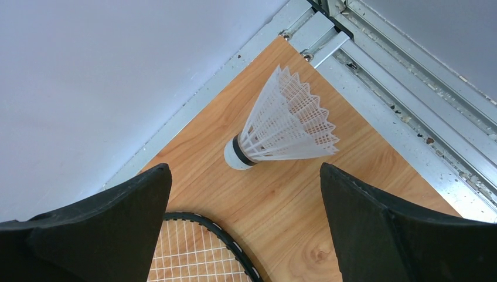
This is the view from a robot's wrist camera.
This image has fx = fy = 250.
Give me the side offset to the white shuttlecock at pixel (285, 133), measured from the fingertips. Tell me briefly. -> Approximately 0.031 metres to the right.
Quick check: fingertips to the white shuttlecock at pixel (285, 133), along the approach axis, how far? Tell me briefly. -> Something like 0.025 metres.
